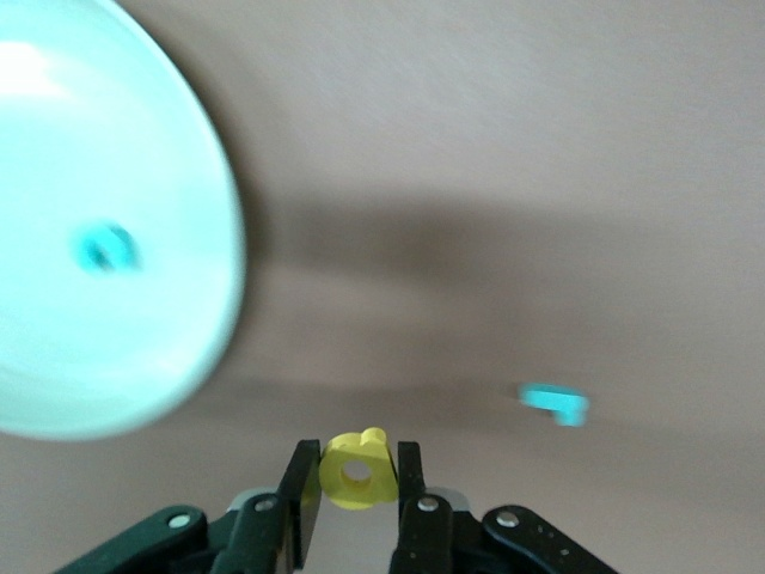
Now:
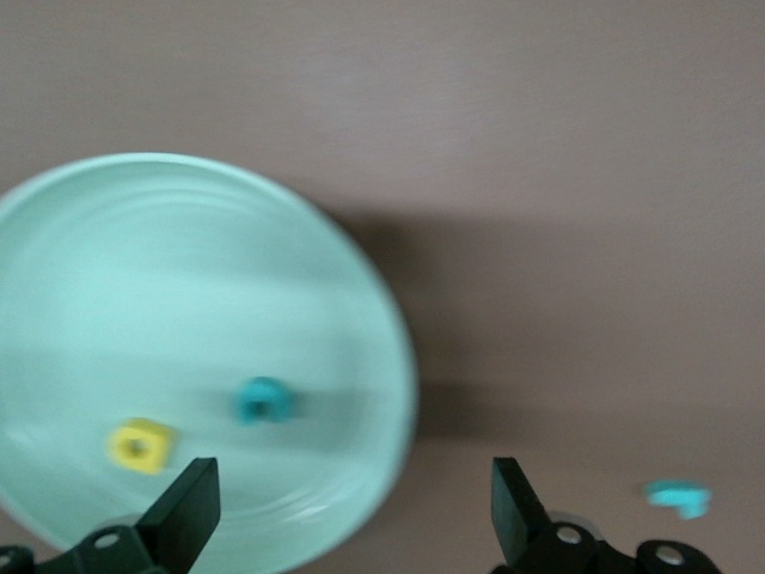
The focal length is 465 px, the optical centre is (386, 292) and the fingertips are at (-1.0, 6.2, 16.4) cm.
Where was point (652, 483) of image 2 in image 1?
[531, 384]
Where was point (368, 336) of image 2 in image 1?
[202, 189]
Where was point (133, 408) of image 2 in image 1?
out of view
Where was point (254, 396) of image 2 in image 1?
[98, 241]
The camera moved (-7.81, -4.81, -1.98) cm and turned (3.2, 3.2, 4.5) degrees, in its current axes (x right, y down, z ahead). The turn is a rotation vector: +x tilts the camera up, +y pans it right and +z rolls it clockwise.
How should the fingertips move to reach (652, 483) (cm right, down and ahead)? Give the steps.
Match in image 1: (531, 384)
Lens distortion: small
Without the rotation = (531, 384) rotated by (-3.2, -3.2, -4.5) degrees = (512, 399)
Parallax in x = 512 - 652 = -140 px
Pixels from centre = 512 - 386 = 126 px
Depth = (focal length · move right - pixels from centre · move ahead) / parallax = (465 · (-7.81) - 126 · (-1.98)) / (-140) = (-3631.65 - (-249.48)) / (-140) = -3382.17 / (-140) = 24.2 cm
Right of the camera ≈ 14.1 cm
Down from the camera ≈ 10.0 cm
Offset = (right, down, depth) - fingertips = (14.1, 10.0, 24.2) - (-1.0, 6.2, 16.4) = (15.1, 3.8, 7.8) cm
Is that point where the fingertips would close? no
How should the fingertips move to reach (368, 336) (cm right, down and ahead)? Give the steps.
Match in image 1: (202, 189)
Lens distortion: small
Without the rotation = (202, 189) rotated by (-3.2, -3.2, -4.5) degrees = (167, 230)
Parallax in x = 167 - 368 = -201 px
Pixels from centre = 167 - 386 = -219 px
Depth = (focal length · move right - pixels from centre · move ahead) / parallax = (465 · (-7.81) - (-219) · (-1.98)) / (-201) = (-3631.65 - 433.62) / (-201) = -4065.27 / (-201) = 20.2 cm
Right of the camera = (x - centre x) · depth / focal length = (368 - 386) · 20.2 / 465 = -0.8 cm
Down from the camera = (y - centre y) · depth / focal length = (336 - 292) · 20.2 / 465 = 1.9 cm
Offset = (right, down, depth) - fingertips = (-0.8, 1.9, 20.2) - (-1.0, 6.2, 16.4) = (0.2, -4.3, 3.8) cm
Is that point where the fingertips would close? no
